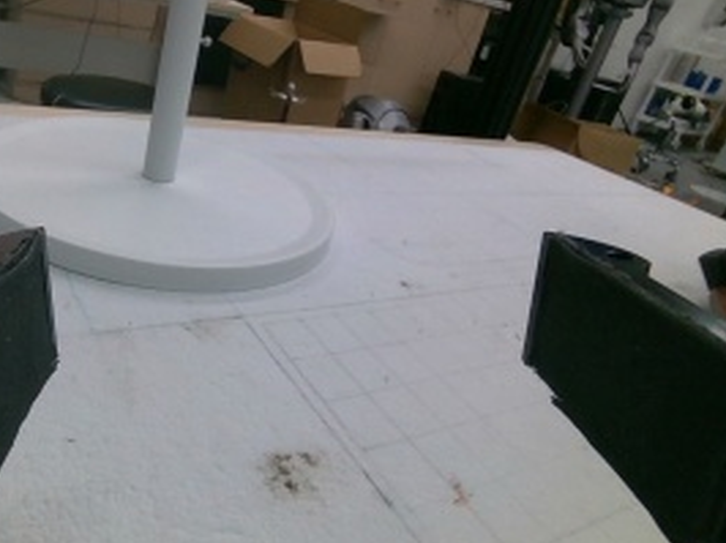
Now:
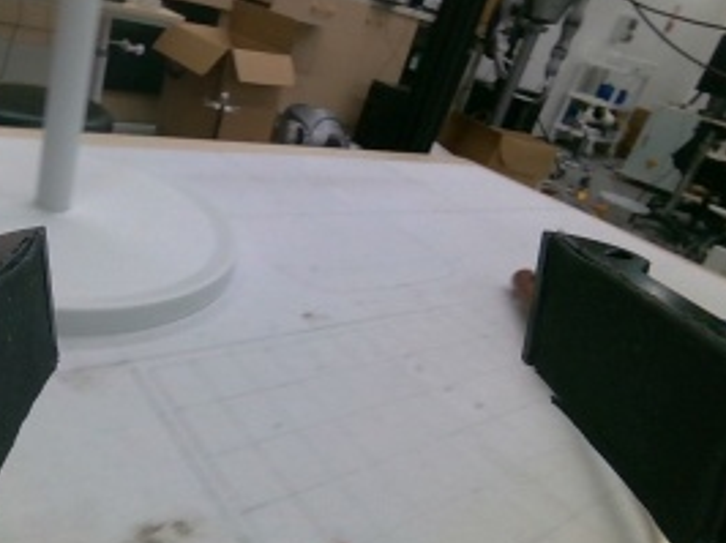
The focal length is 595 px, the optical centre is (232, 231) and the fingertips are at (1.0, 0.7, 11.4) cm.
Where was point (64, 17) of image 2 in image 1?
[176, 2]
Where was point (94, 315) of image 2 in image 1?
[208, 273]
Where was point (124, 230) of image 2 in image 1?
[226, 201]
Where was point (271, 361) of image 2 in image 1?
[374, 323]
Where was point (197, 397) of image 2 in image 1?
[309, 350]
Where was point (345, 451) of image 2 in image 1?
[453, 405]
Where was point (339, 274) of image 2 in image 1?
[431, 248]
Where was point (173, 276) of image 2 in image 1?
[276, 243]
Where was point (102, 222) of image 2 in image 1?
[205, 192]
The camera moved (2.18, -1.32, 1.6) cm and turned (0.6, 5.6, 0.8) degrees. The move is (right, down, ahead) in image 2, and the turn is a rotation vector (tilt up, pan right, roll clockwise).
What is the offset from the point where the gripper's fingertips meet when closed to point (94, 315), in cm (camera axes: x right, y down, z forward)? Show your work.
In image 1: (208, 273)
Lens distortion: small
Corrected for the turn = (208, 273) rotated by (-0.6, -5.6, -0.8) degrees = (150, 280)
Disparity in x = 150 - 94 = 56 px
Pixels from centre = 150 - 232 = -82 px
Depth = (focal length * move right - pixels from centre * move ahead) / disparity = (595 * 2.18 - (-82) * 1.6) / 56 = (1297.1 - (-131.2)) / 56 = 1428.3 / 56 = 25.5 cm
Right of the camera = (x - centre x) * depth / focal length = (94 - 232) * 25.5 / 595 = -5.9 cm
Down from the camera = (y - centre y) * depth / focal length = (315 - 231) * 25.5 / 595 = 3.6 cm
From the fingertips = (right, down, depth) - fingertips = (-5.9, 3.6, 25.5) - (1.0, 0.7, 11.4) = (-6.9, 2.9, 14.1) cm
If I closed now, would that point be between the fingertips? no
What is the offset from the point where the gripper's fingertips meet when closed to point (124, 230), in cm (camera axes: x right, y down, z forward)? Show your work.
In image 1: (226, 201)
Lens distortion: small
Corrected for the turn = (226, 201) rotated by (-0.6, -5.6, -0.8) degrees = (167, 208)
Disparity in x = 167 - 124 = 43 px
Pixels from centre = 167 - 232 = -65 px
Depth = (focal length * move right - pixels from centre * move ahead) / disparity = (595 * 2.18 - (-65) * 1.6) / 43 = (1297.1 - (-104)) / 43 = 1401.1 / 43 = 32.6 cm
Right of the camera = (x - centre x) * depth / focal length = (124 - 232) * 32.6 / 595 = -5.9 cm
Down from the camera = (y - centre y) * depth / focal length = (230 - 231) * 32.6 / 595 = -0.1 cm
From the fingertips = (right, down, depth) - fingertips = (-5.9, -0.1, 32.6) - (1.0, 0.7, 11.4) = (-6.9, -0.8, 21.2) cm
If I closed now, would that point be between the fingertips? no
